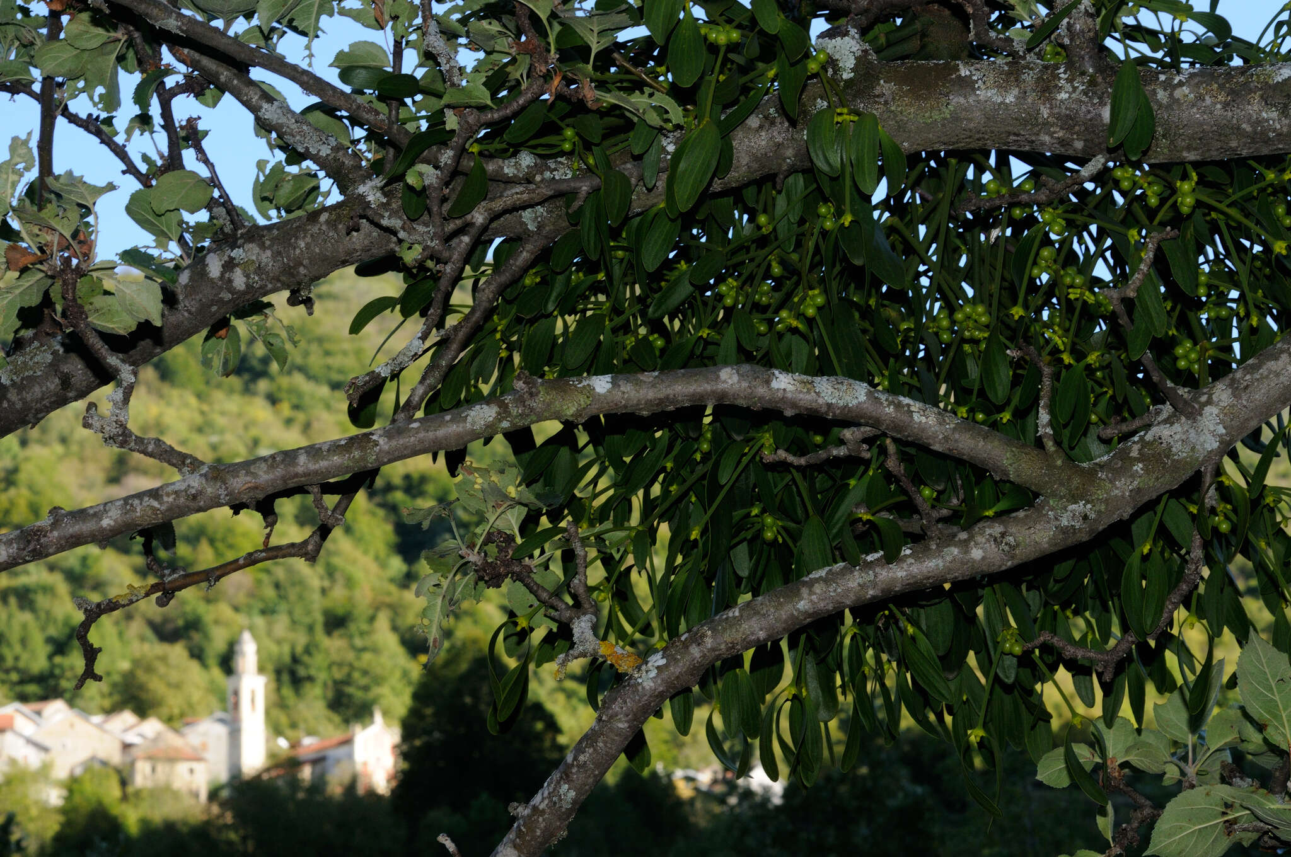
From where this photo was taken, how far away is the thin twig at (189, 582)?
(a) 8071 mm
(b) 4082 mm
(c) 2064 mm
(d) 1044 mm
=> d
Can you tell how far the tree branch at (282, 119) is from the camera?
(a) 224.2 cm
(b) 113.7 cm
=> b
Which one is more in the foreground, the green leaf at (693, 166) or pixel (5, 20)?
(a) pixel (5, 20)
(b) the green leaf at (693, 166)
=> b
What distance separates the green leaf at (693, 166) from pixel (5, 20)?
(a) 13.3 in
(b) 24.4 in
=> b
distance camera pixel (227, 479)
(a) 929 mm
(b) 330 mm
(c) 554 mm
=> a
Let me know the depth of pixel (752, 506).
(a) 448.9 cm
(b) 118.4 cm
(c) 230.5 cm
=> b
